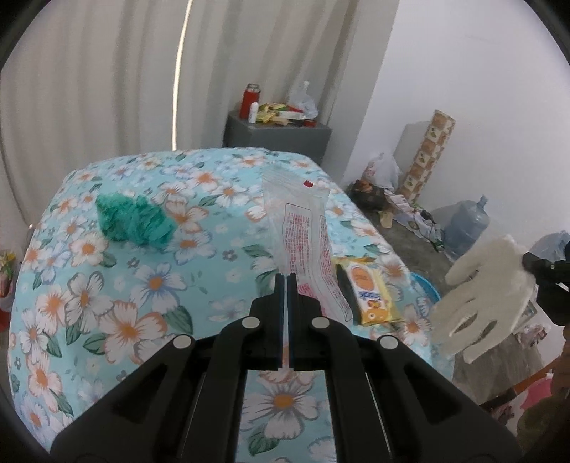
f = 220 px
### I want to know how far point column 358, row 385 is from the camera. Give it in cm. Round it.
4 cm

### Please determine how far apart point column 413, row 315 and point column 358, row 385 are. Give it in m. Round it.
0.27 m

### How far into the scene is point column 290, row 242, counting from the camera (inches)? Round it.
5 in

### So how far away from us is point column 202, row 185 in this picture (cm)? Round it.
34 cm

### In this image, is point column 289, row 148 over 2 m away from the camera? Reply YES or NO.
NO

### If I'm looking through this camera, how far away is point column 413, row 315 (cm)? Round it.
25 cm

